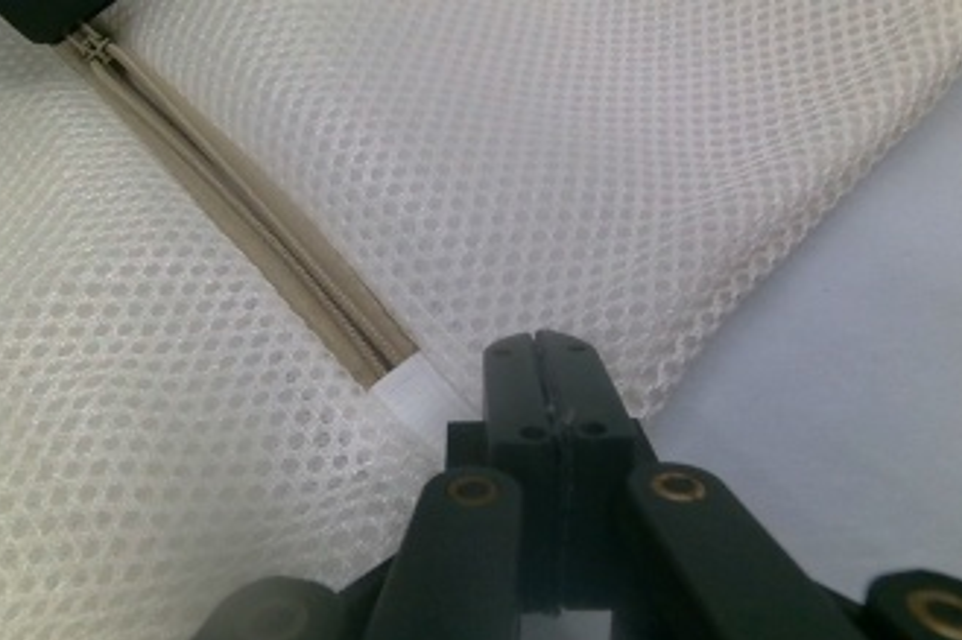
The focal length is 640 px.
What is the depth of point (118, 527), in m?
0.086
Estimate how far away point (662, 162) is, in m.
0.129
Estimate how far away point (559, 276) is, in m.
0.107
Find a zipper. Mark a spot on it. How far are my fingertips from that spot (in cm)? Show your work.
Where the fingertips would meet: pixel (528, 387), depth ≈ 11.2 cm
Zipper: pixel (267, 226), depth ≈ 11.7 cm
Forward = object depth − fingertip depth = 11.7 − 11.2 = 0.5 cm
Right of the fingertips ≈ -4.8 cm
Down from the fingertips ≈ -2.9 cm
Straight-line distance = √(forward² + right² + down²) = √(0.5² + (-4.8)² + (-2.9)²) = 5.6 cm
